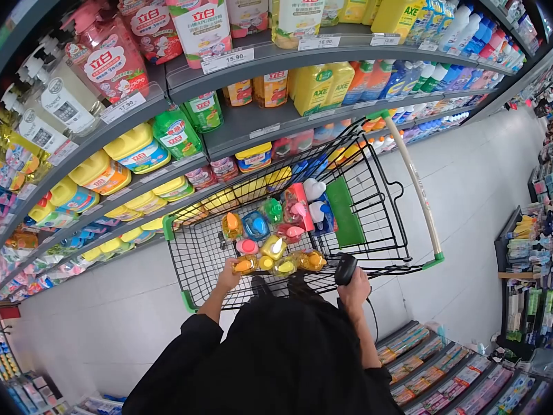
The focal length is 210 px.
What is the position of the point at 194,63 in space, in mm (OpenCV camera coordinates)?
(-157, -272, 313)

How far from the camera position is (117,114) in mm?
296

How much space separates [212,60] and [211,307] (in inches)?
21.98

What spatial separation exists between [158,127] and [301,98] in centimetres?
43.2

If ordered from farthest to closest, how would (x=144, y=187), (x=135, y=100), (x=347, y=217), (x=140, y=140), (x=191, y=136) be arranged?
(x=347, y=217)
(x=144, y=187)
(x=191, y=136)
(x=140, y=140)
(x=135, y=100)

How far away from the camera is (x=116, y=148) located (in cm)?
44.0

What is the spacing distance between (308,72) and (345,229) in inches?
23.02

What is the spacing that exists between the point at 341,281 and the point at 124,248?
1384 mm

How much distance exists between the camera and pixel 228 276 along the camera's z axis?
68.0 cm

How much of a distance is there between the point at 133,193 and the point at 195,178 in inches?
10.31

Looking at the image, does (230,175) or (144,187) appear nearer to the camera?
(144,187)

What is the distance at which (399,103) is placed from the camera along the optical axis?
29.85 inches

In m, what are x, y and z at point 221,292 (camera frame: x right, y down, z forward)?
(-0.162, 0.251, 0.577)

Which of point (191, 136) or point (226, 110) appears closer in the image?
point (191, 136)

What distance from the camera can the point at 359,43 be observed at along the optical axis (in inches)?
14.17

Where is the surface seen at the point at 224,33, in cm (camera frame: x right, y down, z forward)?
(-9.5, -31.1, 27.7)

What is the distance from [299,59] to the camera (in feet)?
1.361

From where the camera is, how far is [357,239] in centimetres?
75.8

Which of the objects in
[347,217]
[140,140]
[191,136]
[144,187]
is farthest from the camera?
[347,217]

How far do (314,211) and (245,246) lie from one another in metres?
0.322

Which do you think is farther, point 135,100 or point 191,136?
point 191,136

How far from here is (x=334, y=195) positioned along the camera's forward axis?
2.729 feet

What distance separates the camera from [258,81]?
556 millimetres
